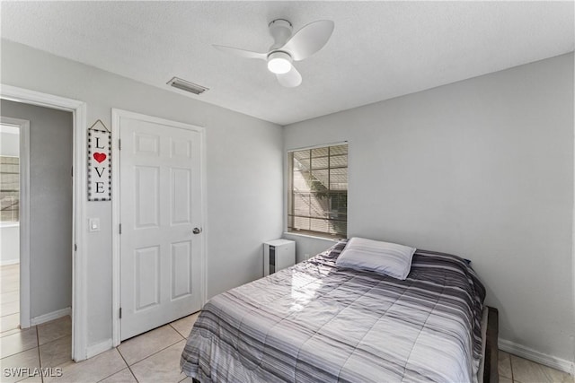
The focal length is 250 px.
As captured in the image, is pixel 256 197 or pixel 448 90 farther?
pixel 256 197

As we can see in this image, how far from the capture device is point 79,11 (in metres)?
1.47

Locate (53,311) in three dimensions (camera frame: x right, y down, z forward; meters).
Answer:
(-2.57, 1.32, 2.70)

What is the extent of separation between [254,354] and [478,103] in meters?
2.77

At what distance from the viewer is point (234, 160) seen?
3.23m

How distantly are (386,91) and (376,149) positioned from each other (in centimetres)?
64

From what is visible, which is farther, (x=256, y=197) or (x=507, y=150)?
(x=256, y=197)

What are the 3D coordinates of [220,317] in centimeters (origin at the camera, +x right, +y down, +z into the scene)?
(-45, 85, 167)

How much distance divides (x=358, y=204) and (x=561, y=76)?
6.61ft

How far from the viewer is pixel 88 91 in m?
2.09

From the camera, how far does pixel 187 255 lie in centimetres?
276

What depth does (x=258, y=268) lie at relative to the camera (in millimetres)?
3578

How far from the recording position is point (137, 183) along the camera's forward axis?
7.80ft

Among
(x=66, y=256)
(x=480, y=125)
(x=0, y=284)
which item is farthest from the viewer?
(x=0, y=284)

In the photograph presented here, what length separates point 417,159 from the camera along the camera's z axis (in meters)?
2.64

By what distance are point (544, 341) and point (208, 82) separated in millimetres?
3677

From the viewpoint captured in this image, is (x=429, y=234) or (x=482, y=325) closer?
(x=482, y=325)

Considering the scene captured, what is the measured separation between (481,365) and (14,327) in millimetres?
4119

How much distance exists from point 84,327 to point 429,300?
2759 mm

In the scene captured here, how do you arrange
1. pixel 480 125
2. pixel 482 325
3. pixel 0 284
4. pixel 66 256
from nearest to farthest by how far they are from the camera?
1. pixel 482 325
2. pixel 480 125
3. pixel 66 256
4. pixel 0 284

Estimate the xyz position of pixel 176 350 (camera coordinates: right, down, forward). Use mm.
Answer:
(-986, 1413, 2182)

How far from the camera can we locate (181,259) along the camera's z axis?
2.71m

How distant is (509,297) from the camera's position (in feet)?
7.00
